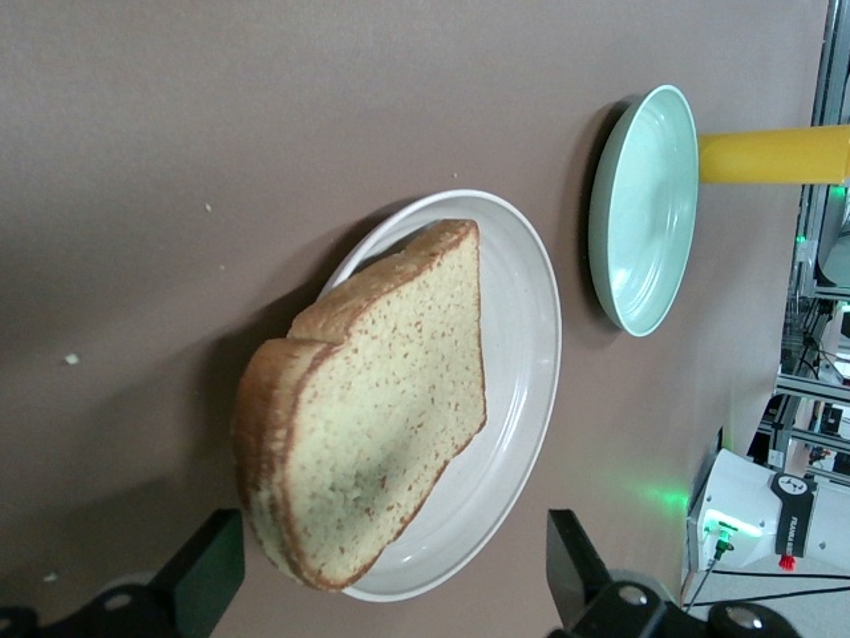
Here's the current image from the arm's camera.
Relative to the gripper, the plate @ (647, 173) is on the right.
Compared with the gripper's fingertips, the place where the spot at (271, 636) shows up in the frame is lower.
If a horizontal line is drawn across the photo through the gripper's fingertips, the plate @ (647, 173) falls above it.
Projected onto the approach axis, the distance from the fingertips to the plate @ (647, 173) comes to 0.291 m.
